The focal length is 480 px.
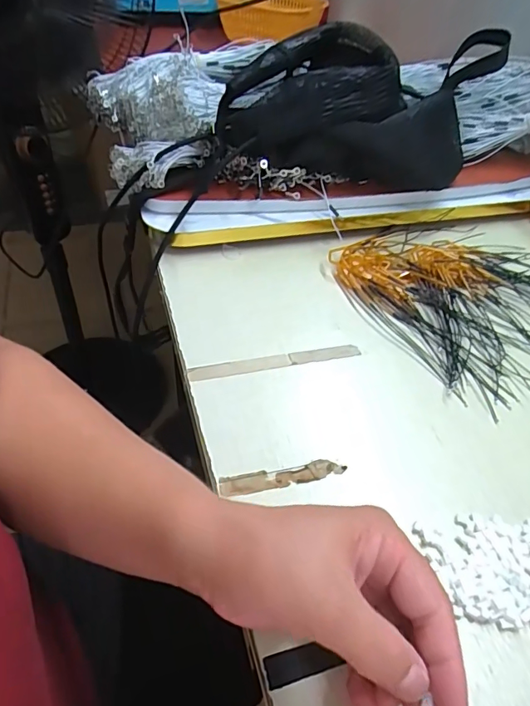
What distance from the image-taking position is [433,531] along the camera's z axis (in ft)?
1.005

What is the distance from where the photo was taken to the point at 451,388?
1.312ft

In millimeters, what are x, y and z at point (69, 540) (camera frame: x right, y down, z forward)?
(-108, 103, 264)

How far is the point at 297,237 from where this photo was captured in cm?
54.2

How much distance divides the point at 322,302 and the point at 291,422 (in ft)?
0.511

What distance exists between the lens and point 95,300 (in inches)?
54.84

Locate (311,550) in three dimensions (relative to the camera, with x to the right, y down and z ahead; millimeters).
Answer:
(20, 86, 210)

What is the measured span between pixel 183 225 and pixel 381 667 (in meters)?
0.425

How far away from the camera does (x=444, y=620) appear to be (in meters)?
0.213

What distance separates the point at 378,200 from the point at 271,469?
0.360 m

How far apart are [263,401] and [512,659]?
0.718ft

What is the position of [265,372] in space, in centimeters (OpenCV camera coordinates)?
(0.0, 1.6, 39.9)

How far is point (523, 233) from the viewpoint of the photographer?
1.994 feet

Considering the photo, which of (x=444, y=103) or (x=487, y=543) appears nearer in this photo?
(x=487, y=543)

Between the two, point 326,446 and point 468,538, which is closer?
point 468,538

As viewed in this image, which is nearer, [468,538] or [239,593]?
[239,593]

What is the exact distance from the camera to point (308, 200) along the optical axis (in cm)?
53.0

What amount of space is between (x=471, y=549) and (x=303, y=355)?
19.2cm

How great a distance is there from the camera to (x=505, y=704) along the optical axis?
0.245 meters

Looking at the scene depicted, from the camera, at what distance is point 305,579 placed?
0.201m

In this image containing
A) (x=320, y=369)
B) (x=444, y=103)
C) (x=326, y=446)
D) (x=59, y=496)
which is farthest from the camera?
(x=444, y=103)

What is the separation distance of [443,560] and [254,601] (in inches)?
5.65

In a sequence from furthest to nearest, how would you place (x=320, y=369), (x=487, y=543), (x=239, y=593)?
1. (x=320, y=369)
2. (x=487, y=543)
3. (x=239, y=593)
